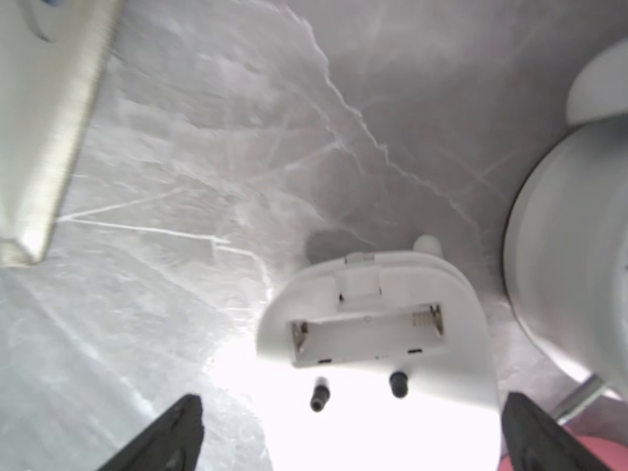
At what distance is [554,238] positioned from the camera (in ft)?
0.328

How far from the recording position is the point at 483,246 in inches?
5.21

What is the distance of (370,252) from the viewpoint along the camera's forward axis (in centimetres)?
14.3

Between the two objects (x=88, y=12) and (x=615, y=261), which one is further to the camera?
(x=88, y=12)

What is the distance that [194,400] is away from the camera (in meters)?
0.096

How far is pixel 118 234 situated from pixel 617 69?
0.213 m

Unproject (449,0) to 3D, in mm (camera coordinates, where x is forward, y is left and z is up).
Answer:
(124, -58, 93)

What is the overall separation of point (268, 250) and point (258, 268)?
0.41 inches

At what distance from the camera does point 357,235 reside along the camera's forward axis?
0.143 m

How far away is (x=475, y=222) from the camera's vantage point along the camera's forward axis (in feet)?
0.433

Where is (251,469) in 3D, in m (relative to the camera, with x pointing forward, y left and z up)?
(0.170, 0.033, -0.119)

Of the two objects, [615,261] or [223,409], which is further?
[223,409]

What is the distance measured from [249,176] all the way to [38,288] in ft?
0.434

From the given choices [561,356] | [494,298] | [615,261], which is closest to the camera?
[615,261]

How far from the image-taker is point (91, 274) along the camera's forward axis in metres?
0.174

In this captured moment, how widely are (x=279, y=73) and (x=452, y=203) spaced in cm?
9.6

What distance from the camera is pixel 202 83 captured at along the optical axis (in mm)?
150
